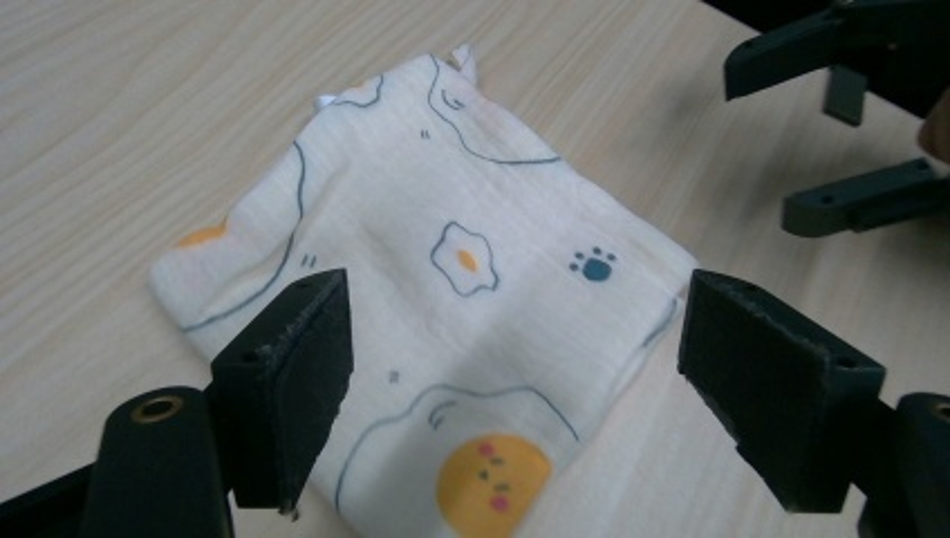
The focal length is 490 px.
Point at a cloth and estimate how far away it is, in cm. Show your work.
Position in the image: (516, 279)
Edge pixels: (285, 155), (579, 450)
Size in pixels = √((579 − 285)² + (450 − 155)²) = 416 px
Physical size ≈ 14.6 cm
Depth = focal length × physical size / size in pixels = 490 × 14.6 / 416 = 17.2 cm
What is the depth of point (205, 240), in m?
0.17
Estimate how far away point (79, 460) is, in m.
0.14
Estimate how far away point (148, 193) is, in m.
0.18
